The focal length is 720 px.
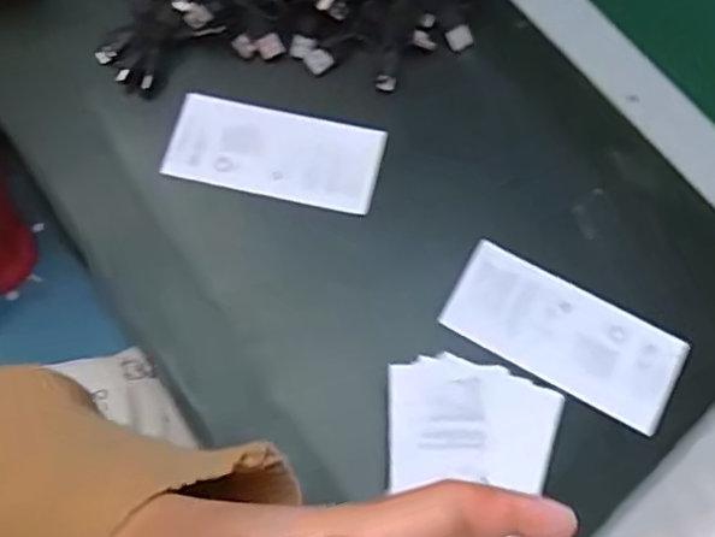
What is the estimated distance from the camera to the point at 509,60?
441mm

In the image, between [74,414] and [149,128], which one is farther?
[149,128]

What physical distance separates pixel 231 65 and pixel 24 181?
2.646 feet

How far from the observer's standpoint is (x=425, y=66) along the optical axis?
440mm

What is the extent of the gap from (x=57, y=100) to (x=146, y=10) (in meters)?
0.078

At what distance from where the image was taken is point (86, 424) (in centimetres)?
32.5

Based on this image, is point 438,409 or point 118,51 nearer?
point 438,409

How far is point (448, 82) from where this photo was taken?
0.440m

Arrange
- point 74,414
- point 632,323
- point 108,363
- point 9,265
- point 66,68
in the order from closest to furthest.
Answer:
point 74,414 < point 632,323 < point 66,68 < point 108,363 < point 9,265

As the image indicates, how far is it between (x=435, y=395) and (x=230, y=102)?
21.2cm

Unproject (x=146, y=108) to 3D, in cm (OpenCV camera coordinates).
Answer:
(-12.6, -9.5, 42.9)

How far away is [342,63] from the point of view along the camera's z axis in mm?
438

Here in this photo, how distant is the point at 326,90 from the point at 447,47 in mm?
79

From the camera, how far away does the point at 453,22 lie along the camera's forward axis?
0.437m

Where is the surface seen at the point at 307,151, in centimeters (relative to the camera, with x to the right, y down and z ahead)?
(-2.9, -6.8, 41.6)

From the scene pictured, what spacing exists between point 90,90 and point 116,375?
8.36 inches

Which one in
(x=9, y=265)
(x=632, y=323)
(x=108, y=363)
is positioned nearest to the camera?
(x=632, y=323)

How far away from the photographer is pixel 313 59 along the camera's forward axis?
432mm

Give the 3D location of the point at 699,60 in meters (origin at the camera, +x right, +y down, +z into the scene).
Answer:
(0.513, -0.311, 1.077)

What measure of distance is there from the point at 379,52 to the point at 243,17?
8.3 centimetres

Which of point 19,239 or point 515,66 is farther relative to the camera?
point 19,239

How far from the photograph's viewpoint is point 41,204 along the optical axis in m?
1.173

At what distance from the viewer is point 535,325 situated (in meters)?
0.386
